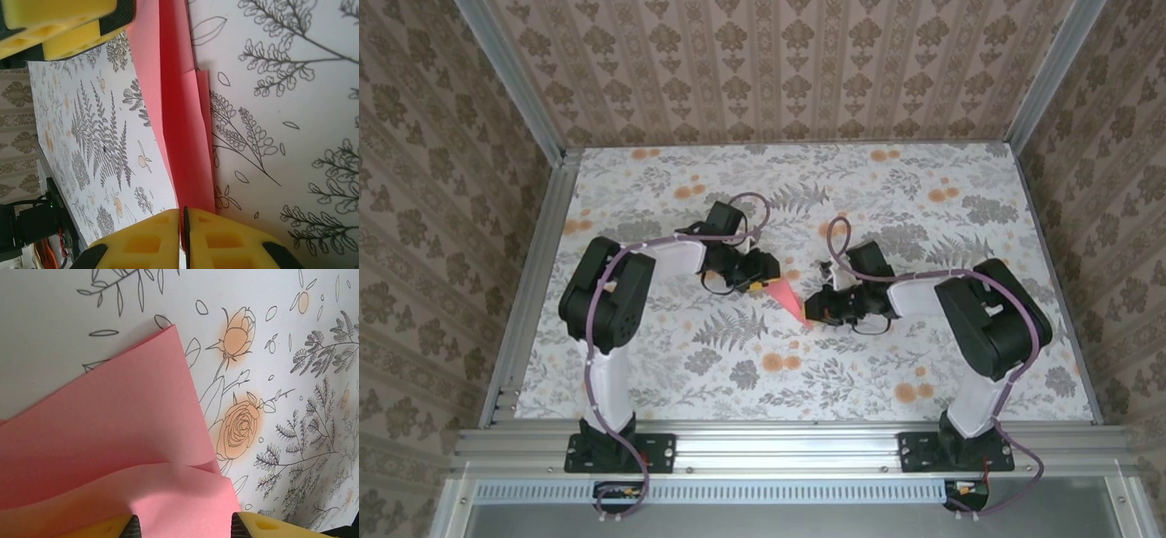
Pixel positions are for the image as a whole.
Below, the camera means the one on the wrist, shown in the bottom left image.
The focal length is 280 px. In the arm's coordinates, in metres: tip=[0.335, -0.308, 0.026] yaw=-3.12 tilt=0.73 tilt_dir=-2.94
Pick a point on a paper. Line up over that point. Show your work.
Paper: at (112, 458)
Spot straight below the gripper: (169, 513)
Gap right in the image ~ -0.019 m
Gap up in the image ~ 0.027 m
Image right, in the arm's axes = (cos(yaw), sin(yaw)) = (cos(-3.12), sin(-3.12)) = (-1.000, -0.022)
Image up, in the arm's axes = (-sin(yaw), cos(yaw)) = (0.022, -1.000)
Move = gap right * image right + gap up * image up = -0.019 * (-1.000, -0.022) + 0.027 * (0.022, -1.000) = (0.020, -0.027) m
Target = tip + move = (0.335, -0.308) + (0.020, -0.027) = (0.355, -0.335) m
Length of the move = sqrt(0.020**2 + (-0.027)**2) = 0.034 m
Lined up to begin with (within 0.02 m)? 0.034 >= 0.02, so no
